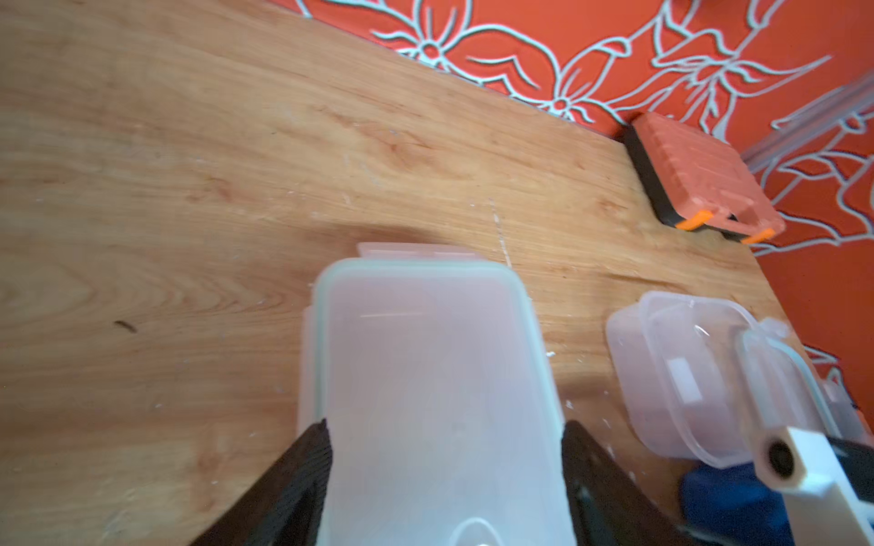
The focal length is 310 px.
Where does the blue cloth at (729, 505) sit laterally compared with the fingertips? Right 23.5 cm
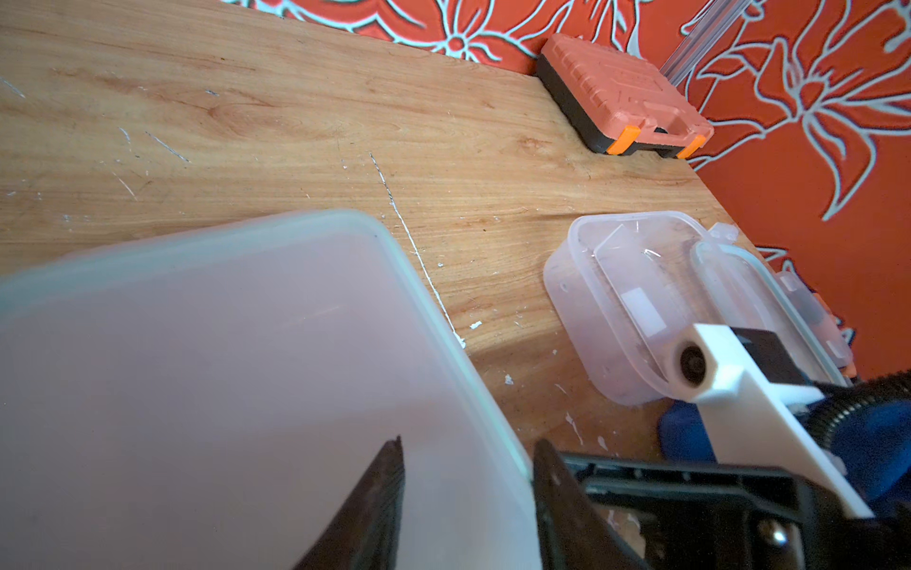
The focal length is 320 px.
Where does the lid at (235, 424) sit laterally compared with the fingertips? Left 10.9 cm
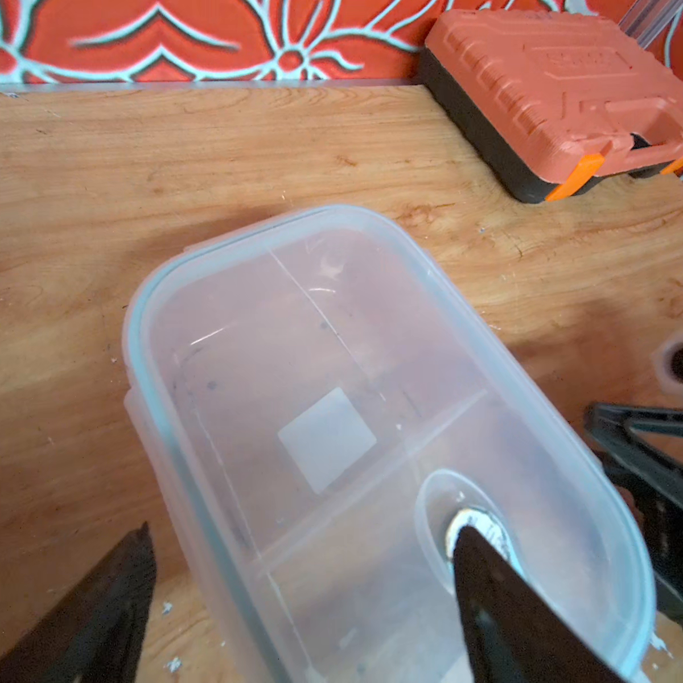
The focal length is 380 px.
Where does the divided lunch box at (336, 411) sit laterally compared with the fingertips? Right 2.0 cm
